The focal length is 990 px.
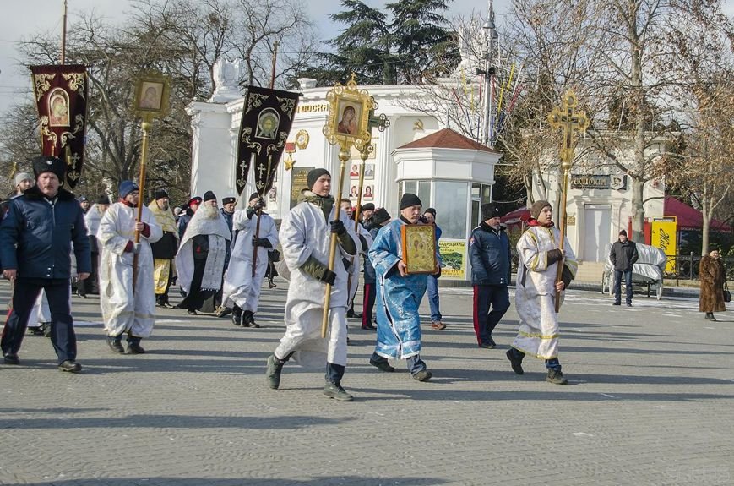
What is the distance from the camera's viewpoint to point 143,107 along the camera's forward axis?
11.0m

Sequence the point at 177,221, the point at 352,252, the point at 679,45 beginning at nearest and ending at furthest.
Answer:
the point at 352,252 < the point at 177,221 < the point at 679,45

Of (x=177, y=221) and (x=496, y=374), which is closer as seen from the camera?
(x=496, y=374)

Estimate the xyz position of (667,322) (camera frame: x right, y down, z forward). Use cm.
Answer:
(582, 154, 1914)

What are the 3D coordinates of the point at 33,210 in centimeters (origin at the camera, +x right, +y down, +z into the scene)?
(-297, -29, 880)

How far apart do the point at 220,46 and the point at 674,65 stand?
25.8 m

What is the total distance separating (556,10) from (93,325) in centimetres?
2376

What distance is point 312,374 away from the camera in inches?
371

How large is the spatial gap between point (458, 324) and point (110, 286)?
7.02 m

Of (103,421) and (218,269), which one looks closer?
(103,421)

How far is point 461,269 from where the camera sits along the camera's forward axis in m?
25.3

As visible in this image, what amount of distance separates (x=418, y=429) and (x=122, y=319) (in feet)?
13.8

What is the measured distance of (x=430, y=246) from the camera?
966 cm

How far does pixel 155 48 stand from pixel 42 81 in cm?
2939

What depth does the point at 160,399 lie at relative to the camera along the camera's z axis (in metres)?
7.66

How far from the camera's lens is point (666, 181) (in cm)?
3256

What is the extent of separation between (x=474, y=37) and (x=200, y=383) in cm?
3187

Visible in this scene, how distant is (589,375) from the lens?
10375 mm

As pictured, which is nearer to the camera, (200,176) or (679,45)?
(679,45)

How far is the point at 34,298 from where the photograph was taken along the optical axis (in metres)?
8.94

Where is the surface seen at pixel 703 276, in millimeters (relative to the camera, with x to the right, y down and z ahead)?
(7080, 712, 20828)

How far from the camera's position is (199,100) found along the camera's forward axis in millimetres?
48875

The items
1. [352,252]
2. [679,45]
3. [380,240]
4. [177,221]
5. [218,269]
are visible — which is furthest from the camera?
[679,45]
